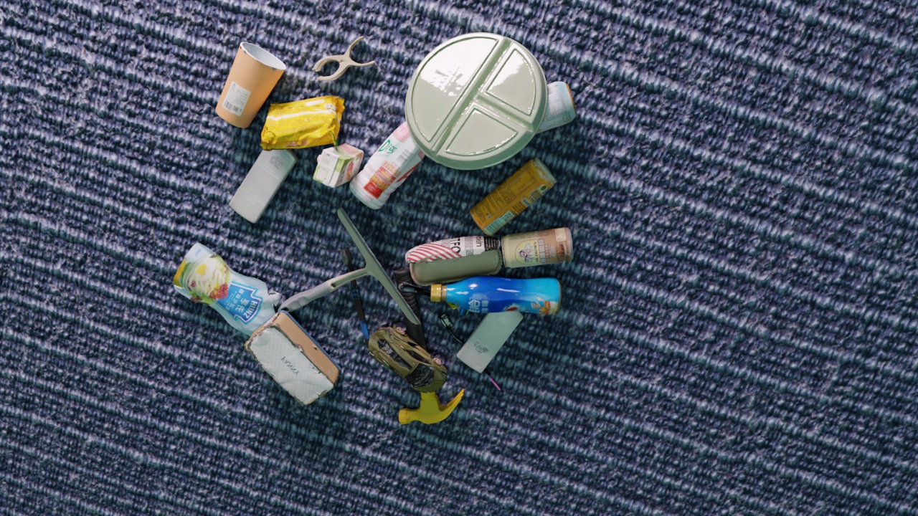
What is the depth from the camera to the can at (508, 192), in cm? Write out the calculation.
Opposite edges: (477, 225), (547, 168)
Real size across the view: about 15.1 cm
Size in pixels = sqrt((547 - 477)^2 + (225 - 168)^2) = 90 px
Focal length: about 660 px
Distance from the camera = focal length * real size / size in pixels = 660 * 15.1 / 90 = 110.7 cm
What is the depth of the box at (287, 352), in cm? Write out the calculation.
Opposite edges: (261, 326), (325, 394)
Real size across the view: about 17.0 cm
Size in pixels = sqrt((325 - 261)^2 + (394 - 326)^2) = 93 px
Distance from the camera = focal length * real size / size in pixels = 660 * 17.0 / 93 = 120.6 cm
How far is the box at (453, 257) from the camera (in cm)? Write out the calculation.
Opposite edges: (408, 266), (501, 252)
Real size across the view: about 16.1 cm
Size in pixels = sqrt((501 - 408)^2 + (266 - 252)^2) = 94 px
Distance from the camera = focal length * real size / size in pixels = 660 * 16.1 / 94 = 113.0 cm
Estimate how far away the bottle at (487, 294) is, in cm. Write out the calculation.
Opposite edges: (430, 294), (561, 296)
Real size across the view: about 22.4 cm
Size in pixels = sqrt((561 - 430)^2 + (296 - 294)^2) = 131 px
Distance from the camera = focal length * real size / size in pixels = 660 * 22.4 / 131 = 112.9 cm
